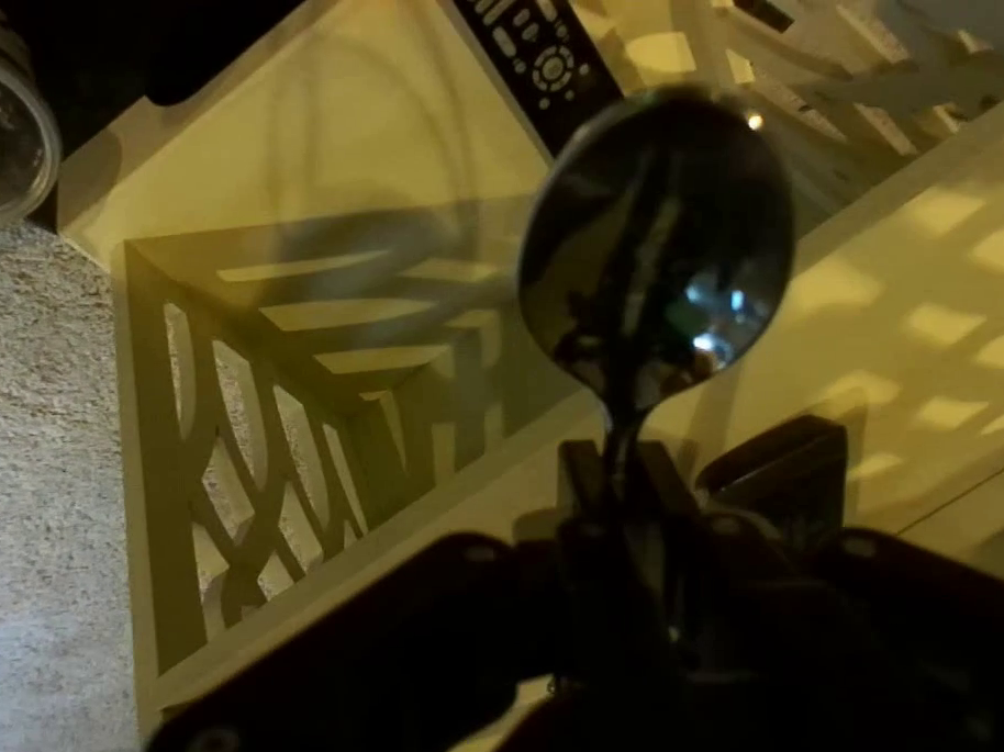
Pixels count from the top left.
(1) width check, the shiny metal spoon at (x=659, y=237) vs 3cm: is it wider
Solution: Yes
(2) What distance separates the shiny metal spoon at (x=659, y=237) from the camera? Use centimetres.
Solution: 12.9cm
